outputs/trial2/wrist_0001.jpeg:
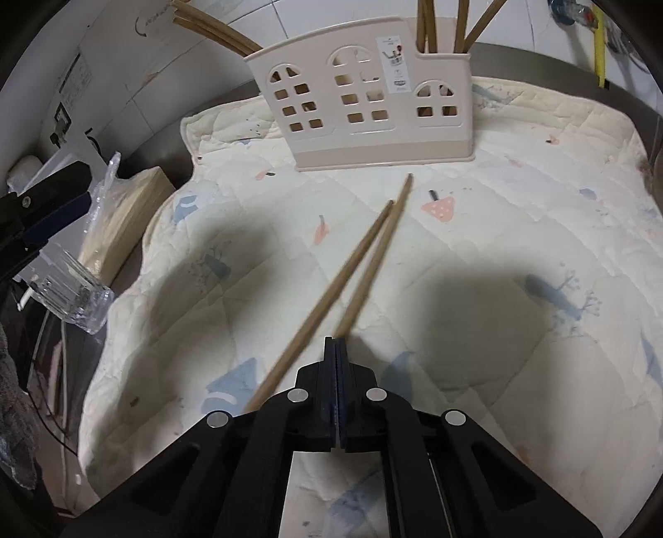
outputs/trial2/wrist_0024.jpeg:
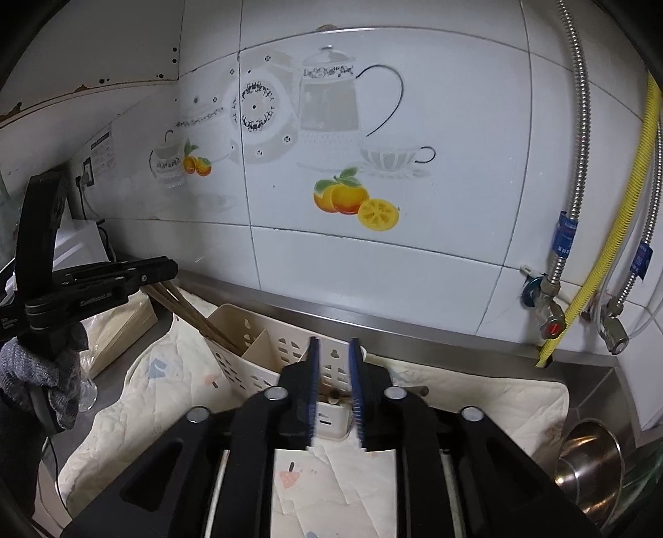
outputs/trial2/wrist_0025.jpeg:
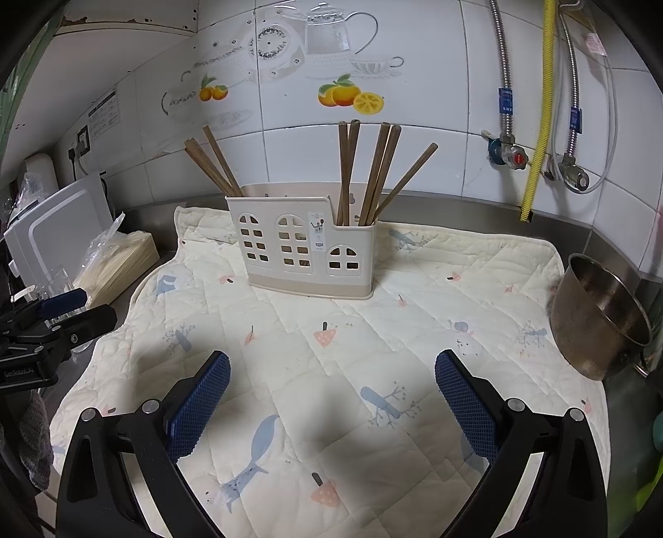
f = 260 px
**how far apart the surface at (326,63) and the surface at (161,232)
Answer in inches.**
19.6 inches.

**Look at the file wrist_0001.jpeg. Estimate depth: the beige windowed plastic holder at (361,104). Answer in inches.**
7.0 inches.

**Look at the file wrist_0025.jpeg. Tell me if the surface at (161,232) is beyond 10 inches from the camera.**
Yes.

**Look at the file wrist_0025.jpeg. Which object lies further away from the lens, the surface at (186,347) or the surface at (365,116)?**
The surface at (365,116).

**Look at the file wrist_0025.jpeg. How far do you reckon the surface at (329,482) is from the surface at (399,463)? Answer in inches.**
2.4 inches.

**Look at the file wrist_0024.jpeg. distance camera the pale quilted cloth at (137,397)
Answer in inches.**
12.2 inches.

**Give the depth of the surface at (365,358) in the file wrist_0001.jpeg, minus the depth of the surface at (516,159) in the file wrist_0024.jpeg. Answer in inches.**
-2.1 inches.

